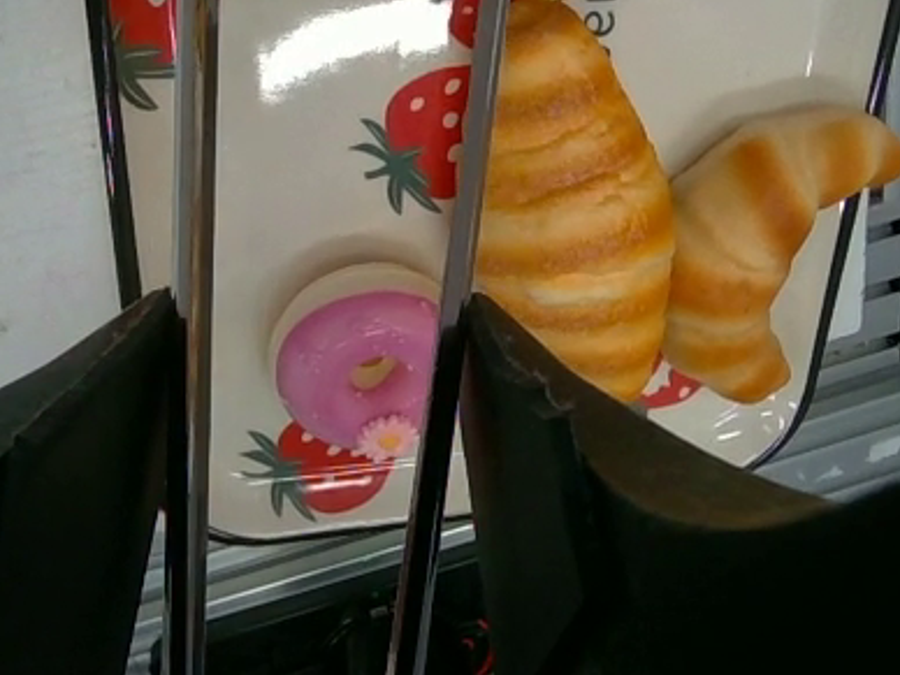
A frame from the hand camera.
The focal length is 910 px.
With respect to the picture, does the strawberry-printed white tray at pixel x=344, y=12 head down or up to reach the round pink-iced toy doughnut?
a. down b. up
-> a. down
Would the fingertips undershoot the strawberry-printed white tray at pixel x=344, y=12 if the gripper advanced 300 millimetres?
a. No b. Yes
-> a. No
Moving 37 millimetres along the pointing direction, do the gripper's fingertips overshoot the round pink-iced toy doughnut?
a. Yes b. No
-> b. No
